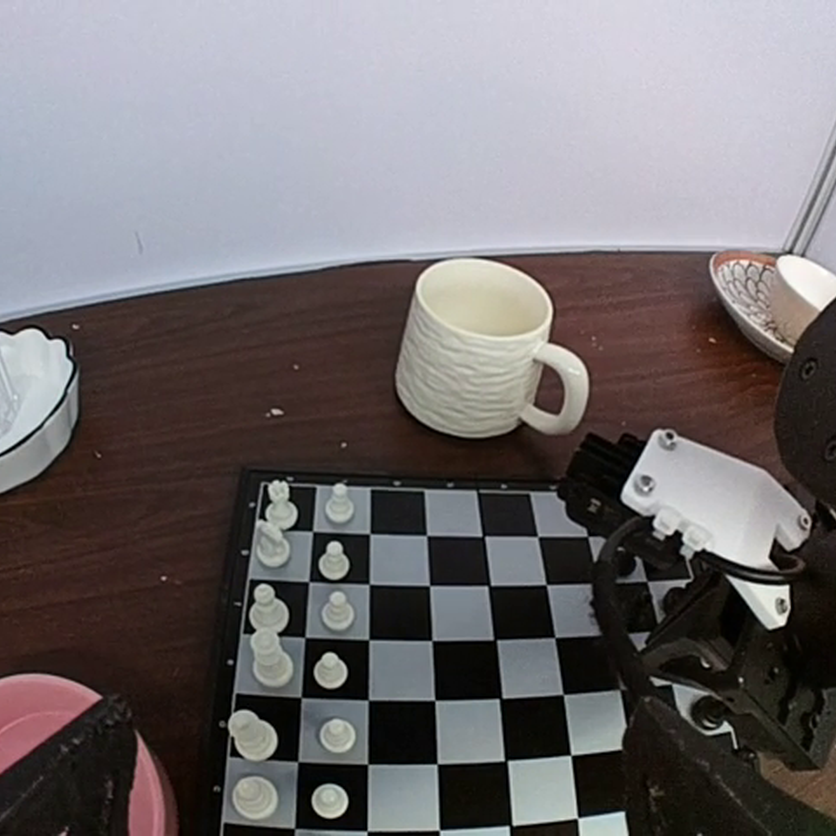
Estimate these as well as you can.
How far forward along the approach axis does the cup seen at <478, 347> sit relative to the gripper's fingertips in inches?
10.5 inches

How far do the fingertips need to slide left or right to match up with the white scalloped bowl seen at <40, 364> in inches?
left: 10.0 inches

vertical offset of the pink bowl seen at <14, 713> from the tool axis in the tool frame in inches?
down: 5.3 inches

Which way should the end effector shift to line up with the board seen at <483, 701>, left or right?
right

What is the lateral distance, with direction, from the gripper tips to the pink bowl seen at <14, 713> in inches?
left: 7.2 inches

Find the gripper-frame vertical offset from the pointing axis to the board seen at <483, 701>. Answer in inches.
down: 5.4 inches

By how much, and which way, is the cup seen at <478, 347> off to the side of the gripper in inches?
right: 2.2 inches

